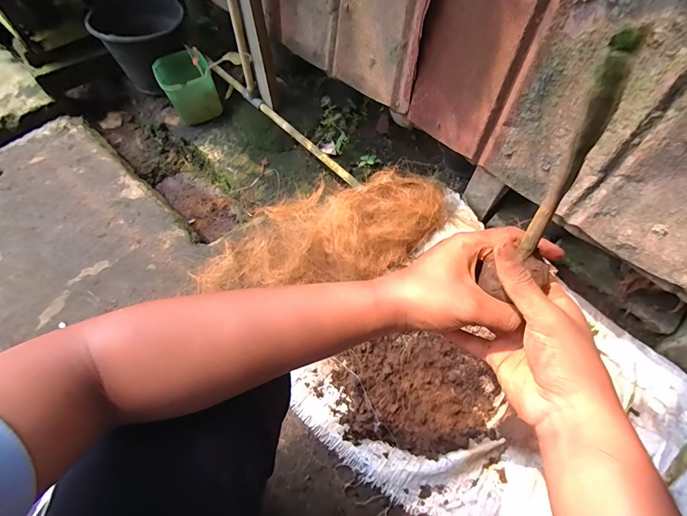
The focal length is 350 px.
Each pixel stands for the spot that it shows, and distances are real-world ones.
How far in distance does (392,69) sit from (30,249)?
102.0 centimetres

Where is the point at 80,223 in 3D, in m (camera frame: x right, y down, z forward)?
(-0.690, -0.090, 0.907)

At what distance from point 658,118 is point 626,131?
0.033 m

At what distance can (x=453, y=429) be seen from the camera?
0.657 meters

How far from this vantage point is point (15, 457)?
0.655ft

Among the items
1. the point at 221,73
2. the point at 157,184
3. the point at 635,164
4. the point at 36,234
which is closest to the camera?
the point at 635,164

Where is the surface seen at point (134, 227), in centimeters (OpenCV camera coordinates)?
(-55.2, -8.1, 91.3)

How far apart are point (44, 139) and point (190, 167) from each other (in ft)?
1.379

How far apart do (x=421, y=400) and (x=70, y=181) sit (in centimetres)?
110.9

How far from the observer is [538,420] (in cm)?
25.2

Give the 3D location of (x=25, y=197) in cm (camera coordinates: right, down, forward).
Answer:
(-92.2, -17.4, 100.1)

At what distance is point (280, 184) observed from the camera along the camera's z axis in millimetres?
970

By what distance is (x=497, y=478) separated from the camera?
24.99 inches

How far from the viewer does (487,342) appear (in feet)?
1.066

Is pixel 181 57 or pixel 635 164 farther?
pixel 181 57

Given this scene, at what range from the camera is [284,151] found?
1.044 m

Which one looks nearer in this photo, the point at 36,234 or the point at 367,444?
the point at 367,444

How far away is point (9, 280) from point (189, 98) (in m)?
0.675

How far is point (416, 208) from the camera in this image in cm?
76.5

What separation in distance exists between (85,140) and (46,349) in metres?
1.108

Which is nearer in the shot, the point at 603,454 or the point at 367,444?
the point at 603,454

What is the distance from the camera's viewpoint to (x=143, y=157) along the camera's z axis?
1186mm

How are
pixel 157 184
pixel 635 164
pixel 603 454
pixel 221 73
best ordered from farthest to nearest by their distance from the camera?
pixel 157 184 > pixel 221 73 > pixel 635 164 > pixel 603 454
